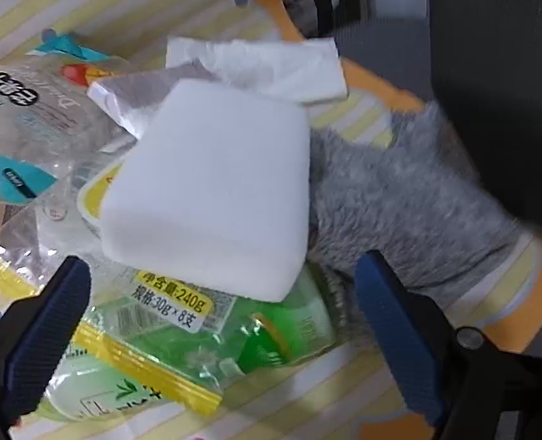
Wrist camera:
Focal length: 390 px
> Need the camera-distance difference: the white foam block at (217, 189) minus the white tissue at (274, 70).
Around -201 mm.
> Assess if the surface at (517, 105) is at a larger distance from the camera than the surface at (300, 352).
No.
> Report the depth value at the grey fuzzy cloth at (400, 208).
Around 170 mm.
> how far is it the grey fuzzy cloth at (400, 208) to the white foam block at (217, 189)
Around 86 mm.
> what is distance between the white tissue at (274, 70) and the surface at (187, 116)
Around 203 mm.
